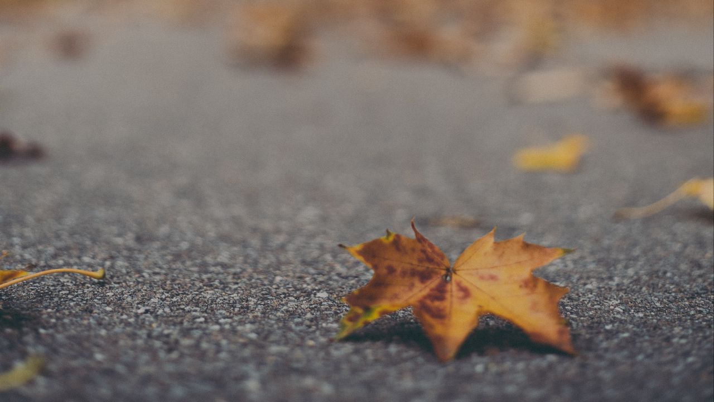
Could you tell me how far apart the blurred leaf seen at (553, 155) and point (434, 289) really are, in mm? approx. 304 mm
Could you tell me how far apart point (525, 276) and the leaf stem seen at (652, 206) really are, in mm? approx. 207 mm
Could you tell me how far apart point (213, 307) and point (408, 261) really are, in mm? approx. 95 mm
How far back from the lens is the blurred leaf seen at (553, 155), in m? approx. 0.665 m
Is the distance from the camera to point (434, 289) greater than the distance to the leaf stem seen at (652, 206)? nope
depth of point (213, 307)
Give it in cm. approx. 40.6 cm
